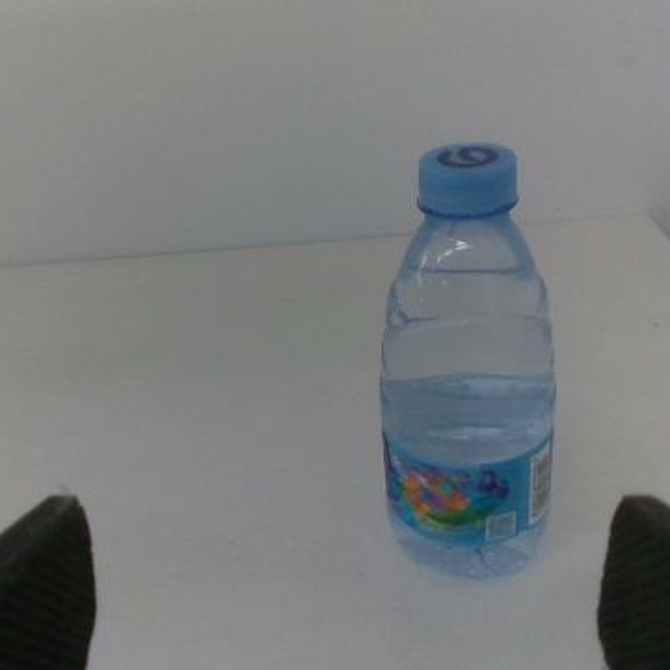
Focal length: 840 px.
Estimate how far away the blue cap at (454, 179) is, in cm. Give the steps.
Real size ≈ 2.9 cm
Edges: (419, 179), (516, 179)
Size in pixels = 516 - 419 = 97 px
Distance = focal length × real size / size in pixels = 840 × 2.9 / 97 = 25.1 cm
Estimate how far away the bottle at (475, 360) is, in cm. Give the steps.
Real size ≈ 5.8 cm
Edges: (382, 360), (551, 360)
Size in pixels = 551 - 382 = 169 px
Distance = focal length × real size / size in pixels = 840 × 5.8 / 169 = 28.8 cm
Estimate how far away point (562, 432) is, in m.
0.408
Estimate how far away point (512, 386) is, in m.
0.286
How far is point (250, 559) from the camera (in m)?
0.355
